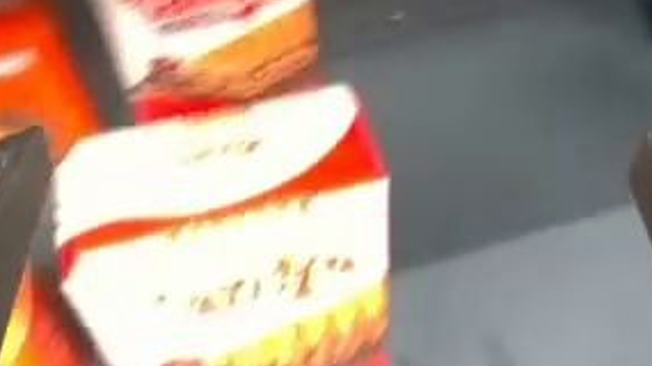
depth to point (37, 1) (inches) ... 15
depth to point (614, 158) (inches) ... 16
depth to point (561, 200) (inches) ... 16
